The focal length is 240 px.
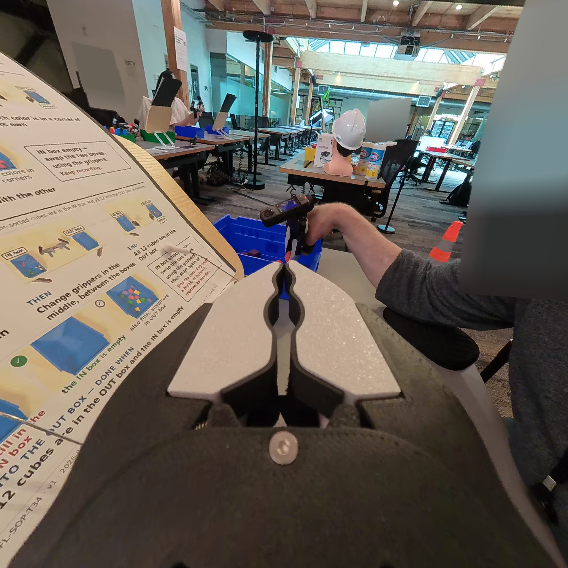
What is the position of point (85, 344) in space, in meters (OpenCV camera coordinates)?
(-0.142, 0.042, 0.171)

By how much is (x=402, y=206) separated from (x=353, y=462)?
4.789m

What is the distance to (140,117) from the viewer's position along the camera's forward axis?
2.449 m

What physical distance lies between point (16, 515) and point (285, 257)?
1.911 ft

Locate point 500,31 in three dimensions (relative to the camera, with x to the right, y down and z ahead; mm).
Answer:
(4323, -5065, 4772)

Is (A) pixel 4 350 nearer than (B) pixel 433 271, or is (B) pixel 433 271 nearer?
(A) pixel 4 350

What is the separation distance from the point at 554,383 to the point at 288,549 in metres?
0.395

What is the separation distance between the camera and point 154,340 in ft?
0.680

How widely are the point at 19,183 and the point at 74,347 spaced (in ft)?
0.438

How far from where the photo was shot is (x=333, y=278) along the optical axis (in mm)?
670

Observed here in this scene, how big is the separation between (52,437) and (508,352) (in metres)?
0.994

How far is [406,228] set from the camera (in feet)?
10.726

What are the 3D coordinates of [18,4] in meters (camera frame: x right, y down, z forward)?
(-4.901, -5.169, 4.373)

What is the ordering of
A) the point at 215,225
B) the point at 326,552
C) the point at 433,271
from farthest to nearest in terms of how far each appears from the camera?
the point at 215,225, the point at 433,271, the point at 326,552

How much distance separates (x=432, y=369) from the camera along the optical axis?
0.070 m

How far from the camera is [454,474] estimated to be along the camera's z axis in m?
0.049

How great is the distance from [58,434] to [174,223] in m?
0.219

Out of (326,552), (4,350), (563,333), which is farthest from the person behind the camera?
(563,333)

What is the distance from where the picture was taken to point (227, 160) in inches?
156.83

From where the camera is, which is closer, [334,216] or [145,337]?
[145,337]

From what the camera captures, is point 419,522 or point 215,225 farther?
point 215,225

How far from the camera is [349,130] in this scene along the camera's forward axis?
1.482 meters

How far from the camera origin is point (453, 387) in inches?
16.52
